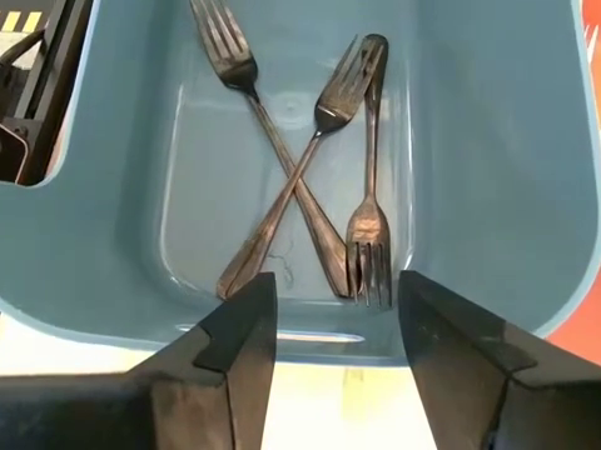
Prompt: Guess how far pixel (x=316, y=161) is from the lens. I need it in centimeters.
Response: 24.1 centimeters

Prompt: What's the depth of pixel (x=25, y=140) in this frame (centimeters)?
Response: 22.7 centimeters

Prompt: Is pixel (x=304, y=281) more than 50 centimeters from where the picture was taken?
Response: No

